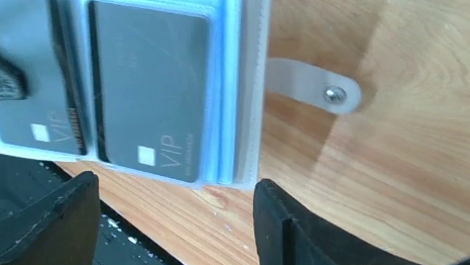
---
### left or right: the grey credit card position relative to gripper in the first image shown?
left

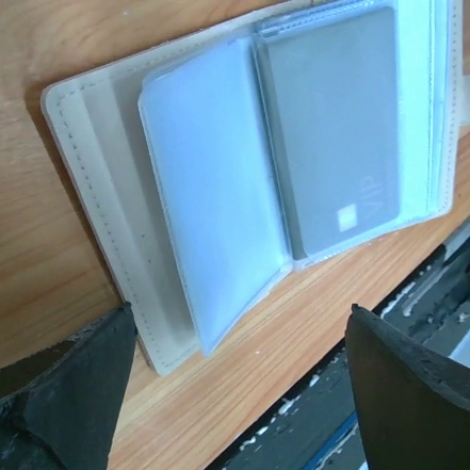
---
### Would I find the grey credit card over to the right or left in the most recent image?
right

